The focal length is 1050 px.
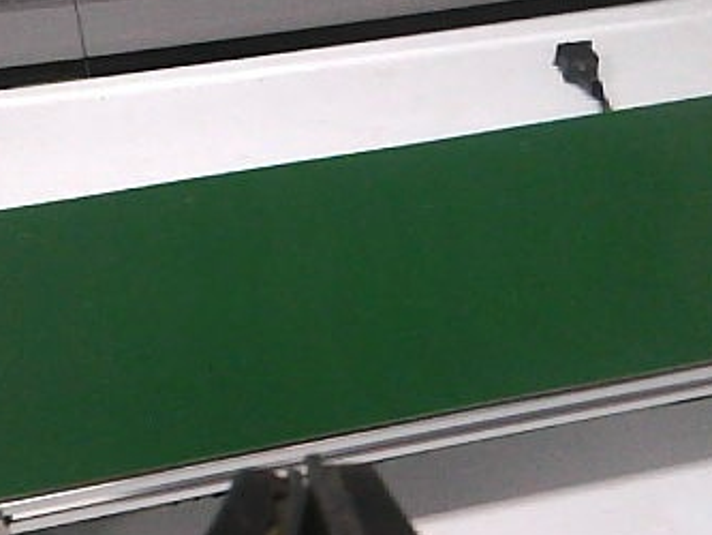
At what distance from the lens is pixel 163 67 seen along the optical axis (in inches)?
25.38

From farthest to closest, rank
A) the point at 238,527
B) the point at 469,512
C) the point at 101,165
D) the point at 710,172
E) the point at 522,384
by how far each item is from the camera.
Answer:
the point at 101,165 > the point at 710,172 > the point at 469,512 > the point at 522,384 > the point at 238,527

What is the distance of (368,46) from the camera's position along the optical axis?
65.8 centimetres

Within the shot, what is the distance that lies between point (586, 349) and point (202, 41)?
342 mm

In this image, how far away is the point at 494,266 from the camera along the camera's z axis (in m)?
0.436

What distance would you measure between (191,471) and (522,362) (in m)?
0.132

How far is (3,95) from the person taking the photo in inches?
24.35

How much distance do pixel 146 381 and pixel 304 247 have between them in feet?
0.302

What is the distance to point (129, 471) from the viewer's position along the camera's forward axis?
0.366m

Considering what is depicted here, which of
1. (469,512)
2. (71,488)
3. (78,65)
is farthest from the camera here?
(78,65)

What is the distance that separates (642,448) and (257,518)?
1.267 ft

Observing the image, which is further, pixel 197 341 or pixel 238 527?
pixel 197 341

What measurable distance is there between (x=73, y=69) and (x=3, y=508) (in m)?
0.348

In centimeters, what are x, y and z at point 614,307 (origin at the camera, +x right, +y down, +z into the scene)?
(10.2, 1.6, 42.2)

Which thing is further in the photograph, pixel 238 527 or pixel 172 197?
pixel 172 197

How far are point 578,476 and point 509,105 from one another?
249 mm

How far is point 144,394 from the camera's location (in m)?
0.388

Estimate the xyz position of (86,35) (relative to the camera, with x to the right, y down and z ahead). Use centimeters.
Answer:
(-15.9, -13.7, 61.8)

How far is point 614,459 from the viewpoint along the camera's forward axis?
45.6 cm

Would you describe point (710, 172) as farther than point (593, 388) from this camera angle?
Yes

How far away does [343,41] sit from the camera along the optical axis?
2.174ft

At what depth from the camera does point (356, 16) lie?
0.653 m

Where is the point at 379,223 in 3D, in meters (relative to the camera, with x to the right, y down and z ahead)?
(0.010, -0.019, 0.452)
